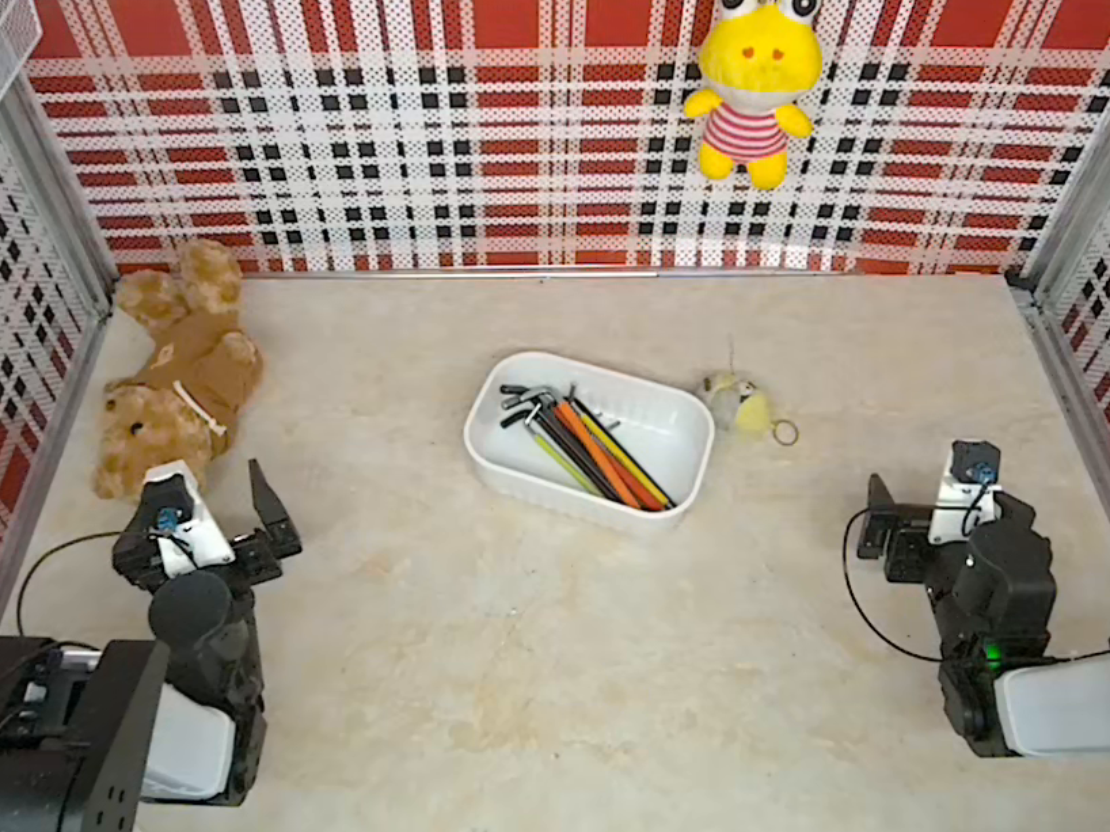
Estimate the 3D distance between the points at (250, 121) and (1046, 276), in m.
0.98
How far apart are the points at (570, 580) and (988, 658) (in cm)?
38.6
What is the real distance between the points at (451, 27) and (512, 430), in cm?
42.8
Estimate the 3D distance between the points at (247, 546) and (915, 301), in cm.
85.9
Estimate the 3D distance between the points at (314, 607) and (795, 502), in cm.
50.3
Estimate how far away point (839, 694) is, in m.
0.91
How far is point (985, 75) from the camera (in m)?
1.07
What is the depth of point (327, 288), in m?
1.28
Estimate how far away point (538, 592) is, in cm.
97.7
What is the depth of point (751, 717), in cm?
89.9
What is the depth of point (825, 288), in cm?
127.6
